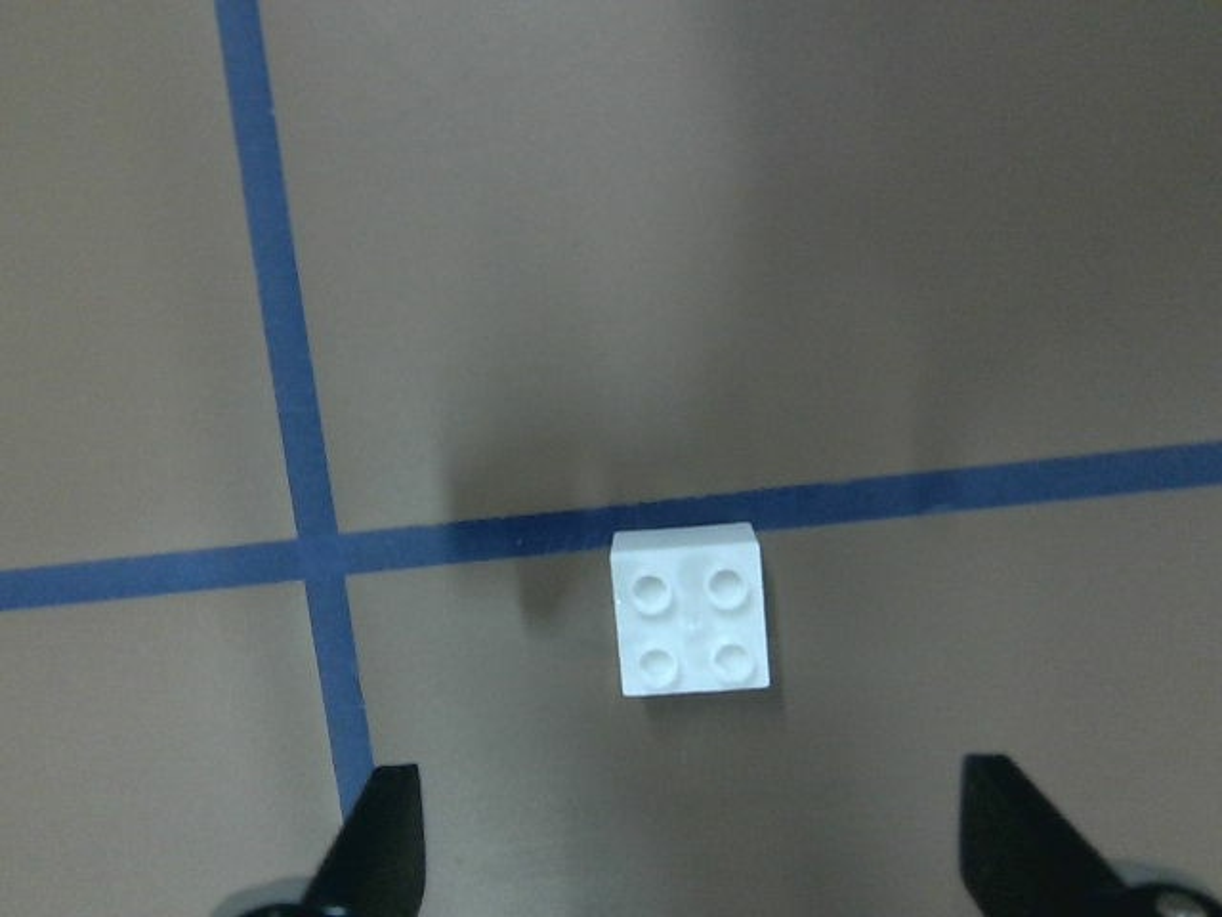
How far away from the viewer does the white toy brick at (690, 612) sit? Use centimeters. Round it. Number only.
19
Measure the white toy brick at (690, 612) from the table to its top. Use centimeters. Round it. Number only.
2
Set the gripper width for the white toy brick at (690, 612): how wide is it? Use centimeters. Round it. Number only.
3
